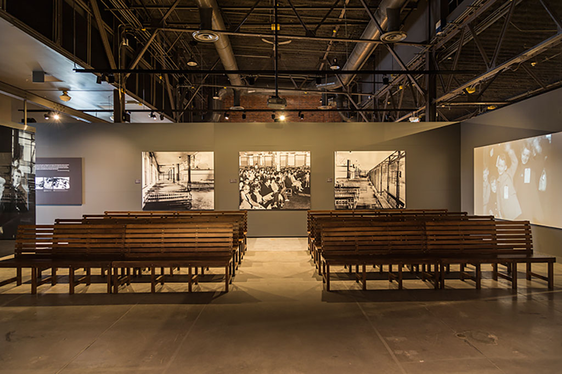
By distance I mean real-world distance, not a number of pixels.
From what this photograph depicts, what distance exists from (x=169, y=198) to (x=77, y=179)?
2.65m

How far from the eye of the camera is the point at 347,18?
400 inches

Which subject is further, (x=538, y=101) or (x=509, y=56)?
(x=509, y=56)

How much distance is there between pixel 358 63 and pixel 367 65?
349 centimetres

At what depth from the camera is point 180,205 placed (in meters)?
9.71

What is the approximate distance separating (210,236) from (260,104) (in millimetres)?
15382

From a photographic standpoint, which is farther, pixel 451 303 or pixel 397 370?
pixel 451 303

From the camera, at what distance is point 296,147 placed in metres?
9.71

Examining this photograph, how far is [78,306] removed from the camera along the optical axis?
4.05m

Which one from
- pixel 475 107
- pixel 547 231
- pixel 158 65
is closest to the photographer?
pixel 547 231

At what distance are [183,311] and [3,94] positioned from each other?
732 centimetres

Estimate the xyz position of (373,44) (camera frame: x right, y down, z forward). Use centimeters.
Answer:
(267, -412, 955)

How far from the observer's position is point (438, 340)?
308cm

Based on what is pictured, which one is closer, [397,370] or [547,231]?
[397,370]

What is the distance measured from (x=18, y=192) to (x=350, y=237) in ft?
24.8

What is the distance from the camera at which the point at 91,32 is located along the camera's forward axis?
7.85 meters

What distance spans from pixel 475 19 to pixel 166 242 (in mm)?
8312

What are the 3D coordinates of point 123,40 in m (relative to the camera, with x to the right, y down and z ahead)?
(-4.07, -3.80, 8.55)

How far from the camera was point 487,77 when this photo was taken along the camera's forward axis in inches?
315

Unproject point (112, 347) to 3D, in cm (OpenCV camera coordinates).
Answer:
(-151, 145, 297)

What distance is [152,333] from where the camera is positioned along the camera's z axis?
10.7ft

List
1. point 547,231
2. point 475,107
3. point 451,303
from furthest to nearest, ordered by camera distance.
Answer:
point 475,107 → point 547,231 → point 451,303

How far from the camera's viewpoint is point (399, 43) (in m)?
8.95
